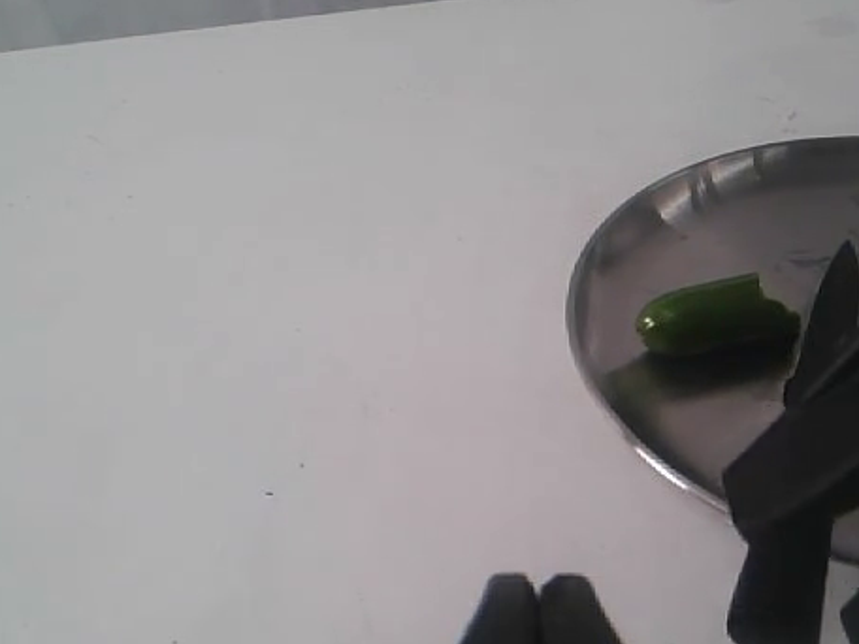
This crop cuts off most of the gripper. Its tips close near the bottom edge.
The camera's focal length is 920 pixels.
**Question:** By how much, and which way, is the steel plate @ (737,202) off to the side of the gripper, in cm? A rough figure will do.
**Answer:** 10 cm right

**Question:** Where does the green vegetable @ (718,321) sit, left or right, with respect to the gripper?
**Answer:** right

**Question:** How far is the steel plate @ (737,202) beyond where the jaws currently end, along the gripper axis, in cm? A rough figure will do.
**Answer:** ~34 cm

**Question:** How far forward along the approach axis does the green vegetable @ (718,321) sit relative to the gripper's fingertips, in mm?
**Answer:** ~232 mm

